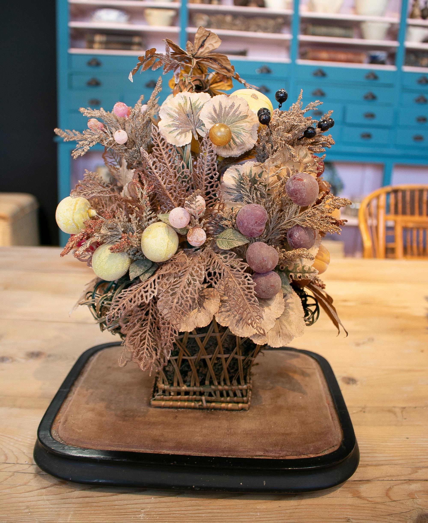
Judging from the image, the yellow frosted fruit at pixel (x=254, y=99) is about 47 millimeters long.
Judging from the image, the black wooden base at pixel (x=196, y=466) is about 344 millimeters long.
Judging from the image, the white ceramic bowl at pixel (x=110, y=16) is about 156 millimeters long.
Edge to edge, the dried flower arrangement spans 308 millimeters.
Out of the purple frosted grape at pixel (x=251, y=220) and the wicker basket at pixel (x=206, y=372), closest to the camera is the purple frosted grape.
